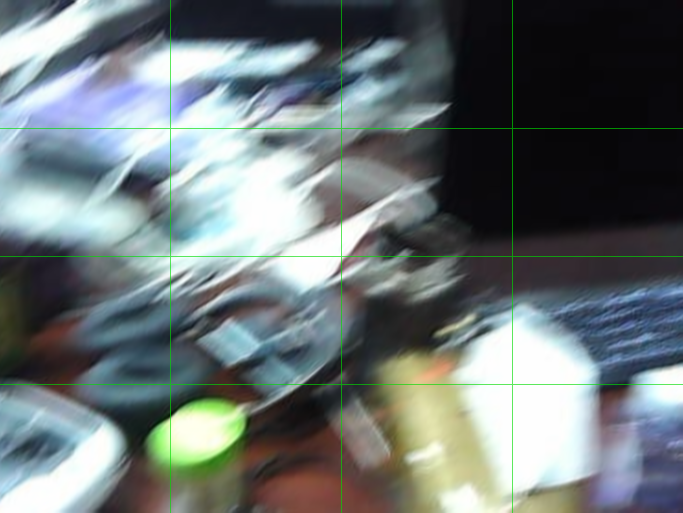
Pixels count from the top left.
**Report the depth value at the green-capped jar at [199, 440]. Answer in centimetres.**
The distance between the lens and the green-capped jar at [199, 440] is 54.3 cm.

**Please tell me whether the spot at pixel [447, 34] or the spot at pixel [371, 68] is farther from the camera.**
For the spot at pixel [447, 34] versus the spot at pixel [371, 68], the deeper object is the spot at pixel [371, 68].

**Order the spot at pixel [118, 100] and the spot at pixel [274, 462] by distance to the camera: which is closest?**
Comparing the spot at pixel [118, 100] with the spot at pixel [274, 462], the nearer to the camera is the spot at pixel [274, 462].

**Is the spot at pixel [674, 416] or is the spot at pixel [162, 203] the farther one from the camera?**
As for the spot at pixel [674, 416] and the spot at pixel [162, 203], the farther away is the spot at pixel [162, 203].

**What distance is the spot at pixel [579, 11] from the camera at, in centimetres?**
The camera is separated from the spot at pixel [579, 11] by 65.0 cm.

